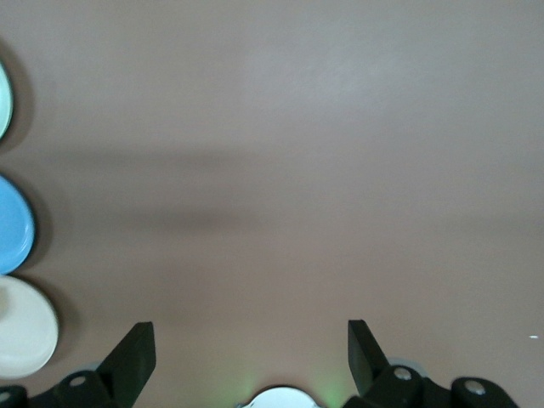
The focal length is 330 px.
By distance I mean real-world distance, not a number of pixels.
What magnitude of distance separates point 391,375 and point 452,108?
1.658 feet

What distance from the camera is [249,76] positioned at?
48.7cm

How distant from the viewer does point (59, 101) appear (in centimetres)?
49.5

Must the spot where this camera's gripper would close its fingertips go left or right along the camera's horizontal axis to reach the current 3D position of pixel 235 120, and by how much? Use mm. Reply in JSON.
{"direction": "left", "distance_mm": 48}

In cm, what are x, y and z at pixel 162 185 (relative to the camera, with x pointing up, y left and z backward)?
(3.2, 18.1, -53.4)

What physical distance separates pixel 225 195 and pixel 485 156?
42.4cm

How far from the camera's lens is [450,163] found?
1.728 feet

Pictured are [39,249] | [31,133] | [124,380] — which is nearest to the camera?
[124,380]

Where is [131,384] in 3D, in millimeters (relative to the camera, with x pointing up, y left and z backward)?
(-68, 54, -124)

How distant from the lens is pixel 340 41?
0.47 metres

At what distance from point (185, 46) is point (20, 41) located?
237 mm

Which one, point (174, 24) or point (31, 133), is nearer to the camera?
point (174, 24)

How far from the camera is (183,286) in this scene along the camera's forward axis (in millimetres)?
587

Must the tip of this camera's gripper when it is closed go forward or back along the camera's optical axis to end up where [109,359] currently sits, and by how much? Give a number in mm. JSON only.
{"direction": "back", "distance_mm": 48}

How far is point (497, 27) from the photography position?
0.47 meters

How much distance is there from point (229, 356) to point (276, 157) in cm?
39.4

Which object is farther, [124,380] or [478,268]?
[478,268]

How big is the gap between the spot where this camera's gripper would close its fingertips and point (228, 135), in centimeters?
39.1

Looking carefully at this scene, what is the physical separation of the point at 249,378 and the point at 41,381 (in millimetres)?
412

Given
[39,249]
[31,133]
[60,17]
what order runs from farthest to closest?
1. [39,249]
2. [31,133]
3. [60,17]

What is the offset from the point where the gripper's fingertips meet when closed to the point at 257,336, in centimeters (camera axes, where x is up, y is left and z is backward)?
(-18.7, 2.1, -45.5)

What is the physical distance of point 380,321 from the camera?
0.61 m

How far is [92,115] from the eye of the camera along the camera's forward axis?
501mm

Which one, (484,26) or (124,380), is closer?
(124,380)

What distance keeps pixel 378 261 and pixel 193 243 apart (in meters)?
0.32

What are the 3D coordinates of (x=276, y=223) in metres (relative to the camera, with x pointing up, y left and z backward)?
(-0.030, -0.004, -0.554)

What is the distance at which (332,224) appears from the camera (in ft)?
1.82
